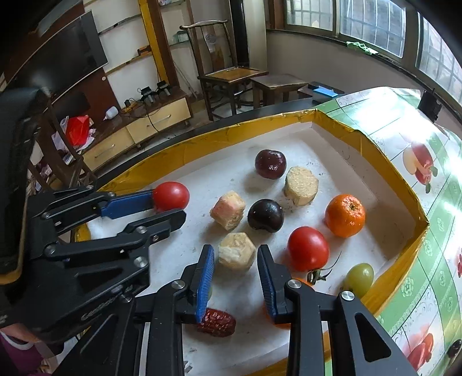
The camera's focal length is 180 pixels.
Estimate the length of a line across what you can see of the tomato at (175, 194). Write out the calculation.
Real size ~ 3.2 cm
Edges: (152, 198), (189, 193)
Apparent size = sqrt((189 - 152)**2 + (198 - 193)**2) = 37 px
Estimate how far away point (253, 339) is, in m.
0.102
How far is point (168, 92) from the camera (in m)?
1.324
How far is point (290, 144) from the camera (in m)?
0.190
